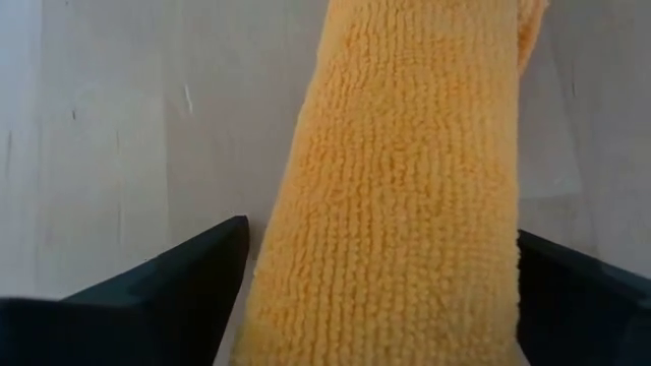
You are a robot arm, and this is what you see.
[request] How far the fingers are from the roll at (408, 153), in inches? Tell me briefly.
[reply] The roll at (408, 153) sits 1.8 in from the gripper's fingertips.
